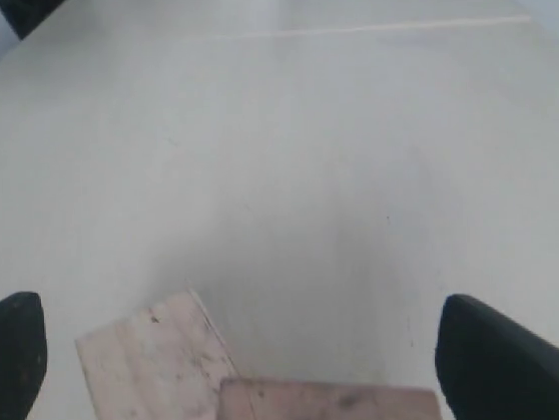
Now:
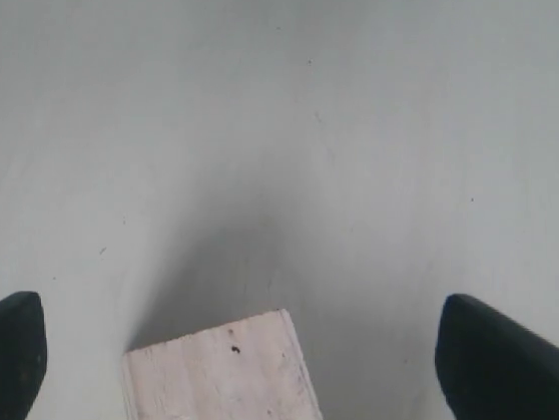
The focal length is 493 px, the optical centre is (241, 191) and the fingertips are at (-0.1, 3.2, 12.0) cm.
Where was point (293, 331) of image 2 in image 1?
[199, 300]
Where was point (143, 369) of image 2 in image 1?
[86, 346]
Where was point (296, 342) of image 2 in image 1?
[202, 305]
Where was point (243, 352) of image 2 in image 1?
[161, 321]
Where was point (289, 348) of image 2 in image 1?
[196, 309]
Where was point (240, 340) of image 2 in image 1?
[159, 314]
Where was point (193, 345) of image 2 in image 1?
[123, 325]
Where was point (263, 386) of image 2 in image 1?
[178, 337]
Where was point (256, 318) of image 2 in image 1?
[171, 299]
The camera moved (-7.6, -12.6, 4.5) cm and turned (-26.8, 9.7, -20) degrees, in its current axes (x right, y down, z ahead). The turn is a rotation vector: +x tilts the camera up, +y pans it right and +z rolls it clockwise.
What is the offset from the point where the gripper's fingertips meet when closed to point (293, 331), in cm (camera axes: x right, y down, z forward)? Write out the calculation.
Match in image 1: (199, 300)
Lens distortion: small
Corrected for the turn = (199, 300) rotated by (26.8, -9.7, 20) degrees = (117, 31)
Disparity in y = 31 − 331 = -300 px
Pixels from centre = 31 − 191 = -160 px
Depth = (focal length × move down − pixels from centre × move ahead) / disparity = (493 × (-12.6) − (-160) × 4.5) / (-300) = (-6211.8 − (-720)) / (-300) = -5491.8 / (-300) = 18.3 cm
Right of the camera = (x − centre x) × depth / focal length = (293 − 241) × 18.3 / 493 = 1.9 cm
Down from the camera = (y − centre y) × depth / focal length = (331 − 191) × 18.3 / 493 = 5.2 cm
Offset = (right, down, depth) − fingertips = (1.9, 5.2, 18.3) − (-0.1, 3.2, 12.0) = (2.0, 2.0, 6.3) cm
Between the fingers? no
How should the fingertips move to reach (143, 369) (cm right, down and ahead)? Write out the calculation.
Match in image 1: (86, 346)
Lens distortion: small
Corrected for the turn = (86, 346) rotated by (26.8, -9.7, 20) degrees = (-16, 34)
Disparity in y = 34 − 369 = -335 px
Pixels from centre = 34 − 191 = -157 px
Depth = (focal length × move down − pixels from centre × move ahead) / disparity = (493 × (-12.6) − (-157) × 4.5) / (-335) = (-6211.8 − (-706.5)) / (-335) = -5505.3 / (-335) = 16.4 cm
Right of the camera = (x − centre x) × depth / focal length = (143 − 241) × 16.4 / 493 = -3.3 cm
Down from the camera = (y − centre y) × depth / focal length = (369 − 191) × 16.4 / 493 = 5.9 cm
Offset = (right, down, depth) − fingertips = (-3.3, 5.9, 16.4) − (-0.1, 3.2, 12.0) = (-3.2, 2.7, 4.4) cm
Between the fingers? no
